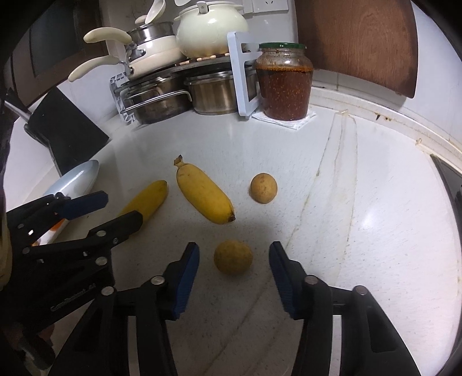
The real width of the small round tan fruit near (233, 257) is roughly 28mm.
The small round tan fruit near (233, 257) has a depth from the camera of 118mm.
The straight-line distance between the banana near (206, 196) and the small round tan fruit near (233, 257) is 63mm.
